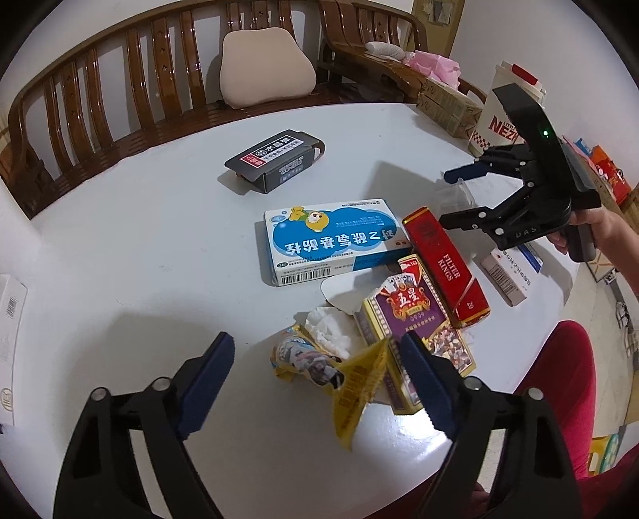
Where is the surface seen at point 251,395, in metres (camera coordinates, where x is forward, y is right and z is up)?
(0.139, -0.043, -0.082)

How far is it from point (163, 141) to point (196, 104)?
10.24 inches

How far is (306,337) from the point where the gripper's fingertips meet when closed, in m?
0.02

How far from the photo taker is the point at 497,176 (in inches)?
12.22

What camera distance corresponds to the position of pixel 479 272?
8.06 inches

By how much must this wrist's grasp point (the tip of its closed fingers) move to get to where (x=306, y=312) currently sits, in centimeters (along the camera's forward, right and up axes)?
(4.2, -0.8, 0.3)

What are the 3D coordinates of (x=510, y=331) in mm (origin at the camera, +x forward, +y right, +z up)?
(175, 185, -60)

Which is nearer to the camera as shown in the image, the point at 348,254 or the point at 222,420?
the point at 222,420

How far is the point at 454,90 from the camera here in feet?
1.04

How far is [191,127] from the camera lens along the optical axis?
2.399ft

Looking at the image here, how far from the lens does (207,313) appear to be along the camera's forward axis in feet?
0.54

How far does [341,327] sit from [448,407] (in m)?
0.09

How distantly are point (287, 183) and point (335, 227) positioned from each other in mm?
90

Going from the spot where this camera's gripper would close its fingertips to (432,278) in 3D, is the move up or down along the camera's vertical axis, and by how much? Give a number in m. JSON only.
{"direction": "up", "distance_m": 0.028}

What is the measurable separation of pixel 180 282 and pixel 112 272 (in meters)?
0.08

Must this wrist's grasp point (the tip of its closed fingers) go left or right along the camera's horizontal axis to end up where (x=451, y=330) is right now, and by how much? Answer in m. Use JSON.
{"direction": "right", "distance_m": 0.078}

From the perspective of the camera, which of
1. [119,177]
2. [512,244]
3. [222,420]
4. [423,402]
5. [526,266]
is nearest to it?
[423,402]

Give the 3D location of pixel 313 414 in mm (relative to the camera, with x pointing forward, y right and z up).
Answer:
(137, -2, -93)

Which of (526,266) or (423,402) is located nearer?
(423,402)

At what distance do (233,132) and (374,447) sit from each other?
0.38 m

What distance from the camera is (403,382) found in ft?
0.35

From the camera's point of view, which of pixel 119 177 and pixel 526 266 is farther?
pixel 119 177

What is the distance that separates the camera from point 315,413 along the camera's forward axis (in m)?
0.14

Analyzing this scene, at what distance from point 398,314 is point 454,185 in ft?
0.70

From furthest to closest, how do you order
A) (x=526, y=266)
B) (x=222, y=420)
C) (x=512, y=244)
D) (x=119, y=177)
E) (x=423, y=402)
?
(x=119, y=177), (x=526, y=266), (x=512, y=244), (x=222, y=420), (x=423, y=402)

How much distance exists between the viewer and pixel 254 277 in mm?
183

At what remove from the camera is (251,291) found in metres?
0.18
